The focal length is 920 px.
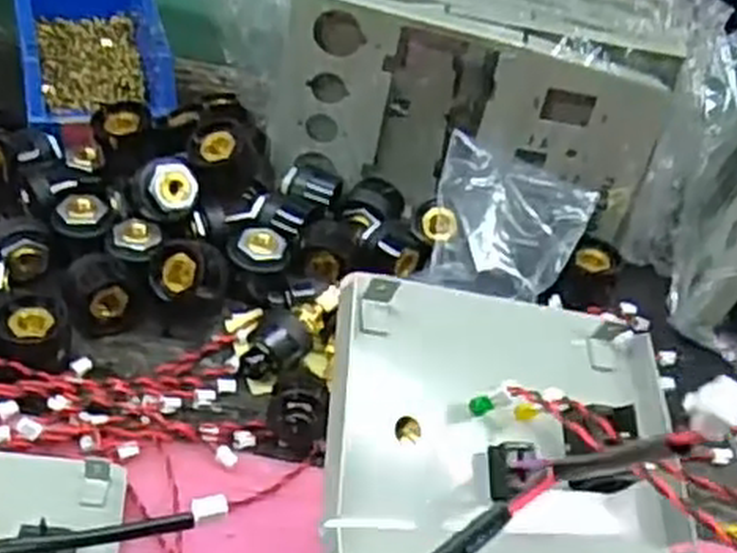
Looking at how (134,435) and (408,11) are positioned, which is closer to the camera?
(134,435)

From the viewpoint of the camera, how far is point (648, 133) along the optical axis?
1.835 feet

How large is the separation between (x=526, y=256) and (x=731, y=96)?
0.499ft

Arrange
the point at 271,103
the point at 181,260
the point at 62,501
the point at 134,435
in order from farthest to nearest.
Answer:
1. the point at 271,103
2. the point at 181,260
3. the point at 134,435
4. the point at 62,501

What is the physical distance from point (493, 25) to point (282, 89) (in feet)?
0.466

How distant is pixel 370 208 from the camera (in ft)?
1.940

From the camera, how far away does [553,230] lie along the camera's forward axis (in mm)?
572

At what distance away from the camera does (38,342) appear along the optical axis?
472mm

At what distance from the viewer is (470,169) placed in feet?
1.862

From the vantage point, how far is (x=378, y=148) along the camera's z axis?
61.9cm

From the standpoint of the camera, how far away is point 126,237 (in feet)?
1.751

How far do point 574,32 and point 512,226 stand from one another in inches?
4.76

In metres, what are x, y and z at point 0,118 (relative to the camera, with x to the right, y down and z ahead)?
(-0.247, -0.106, 0.611)

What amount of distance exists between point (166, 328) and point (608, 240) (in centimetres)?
28.8

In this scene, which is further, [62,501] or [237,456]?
[237,456]

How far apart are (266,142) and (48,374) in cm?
23.0

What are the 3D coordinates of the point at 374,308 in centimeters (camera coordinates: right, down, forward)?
(0.2, 1.1, 33.2)

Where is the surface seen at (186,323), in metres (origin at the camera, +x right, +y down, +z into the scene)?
(-0.105, 0.027, 0.530)

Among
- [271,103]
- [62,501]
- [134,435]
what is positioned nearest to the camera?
[62,501]

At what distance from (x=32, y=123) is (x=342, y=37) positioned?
8.53 inches

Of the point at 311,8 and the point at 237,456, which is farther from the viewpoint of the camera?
the point at 311,8

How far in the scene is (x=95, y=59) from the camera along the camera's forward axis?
2.264 ft

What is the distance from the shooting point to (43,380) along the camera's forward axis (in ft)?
1.517
